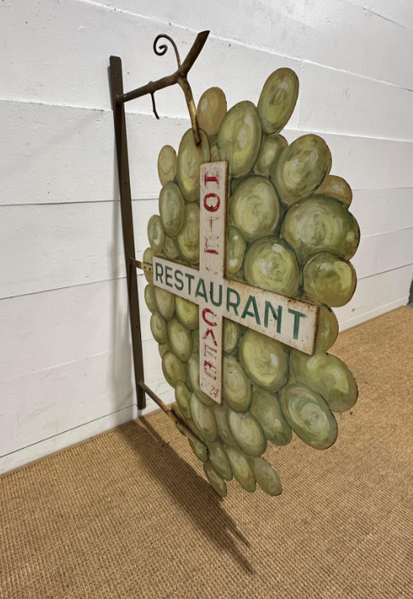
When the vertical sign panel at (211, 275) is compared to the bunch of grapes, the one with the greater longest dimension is the bunch of grapes.
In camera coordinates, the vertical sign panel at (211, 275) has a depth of 120.0 centimetres.
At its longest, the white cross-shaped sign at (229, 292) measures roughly 58.0 centimetres.
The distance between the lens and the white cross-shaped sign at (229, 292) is 115.3 centimetres.
